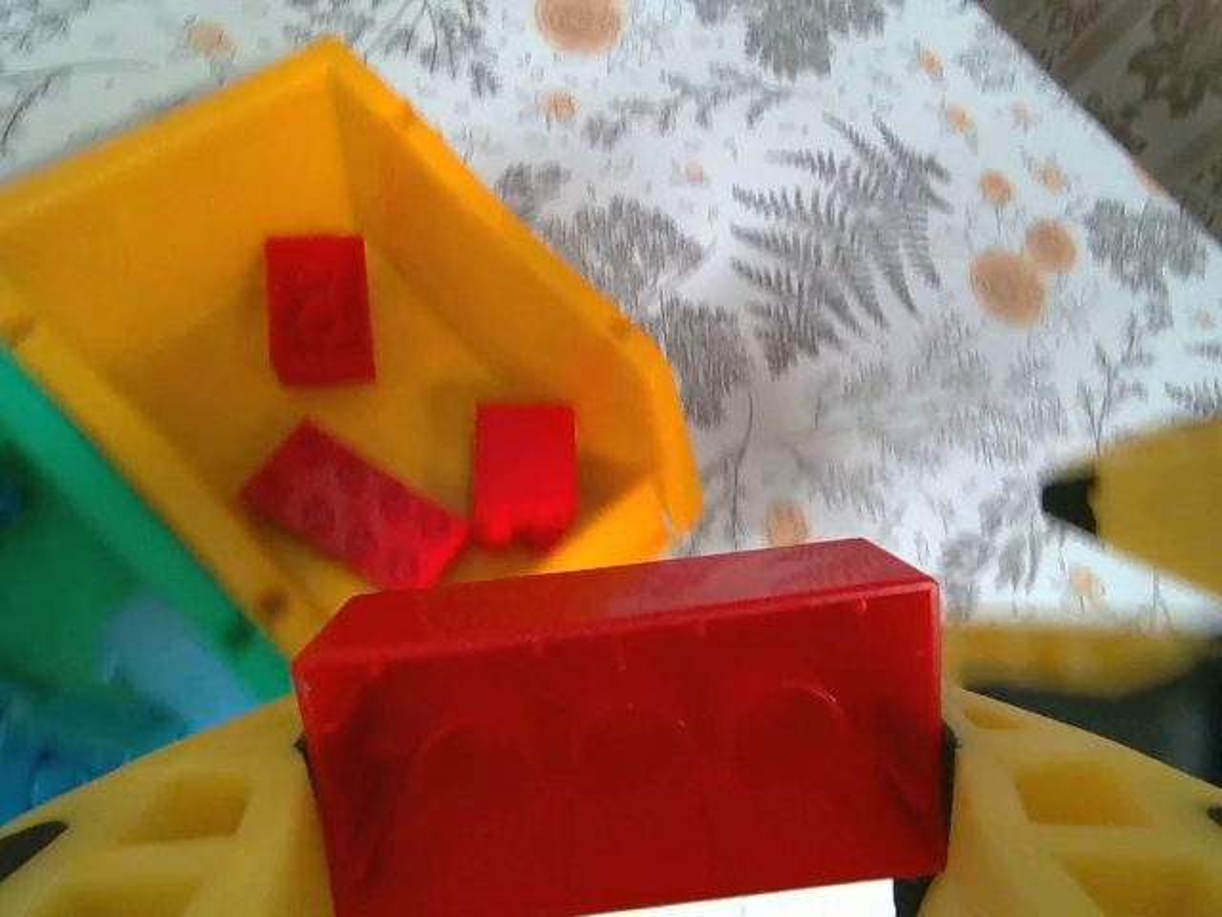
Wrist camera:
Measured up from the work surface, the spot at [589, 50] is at 0.0 cm.
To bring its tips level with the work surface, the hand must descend 16.1 cm.
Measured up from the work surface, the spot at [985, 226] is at 0.0 cm.
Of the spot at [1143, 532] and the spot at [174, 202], the spot at [1143, 532] is higher.
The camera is 25.7 cm above the work surface.
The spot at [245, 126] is 7.2 cm above the work surface.
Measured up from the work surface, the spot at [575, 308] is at 7.7 cm.
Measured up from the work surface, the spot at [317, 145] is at 5.3 cm.
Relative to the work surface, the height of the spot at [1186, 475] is 11.8 cm.
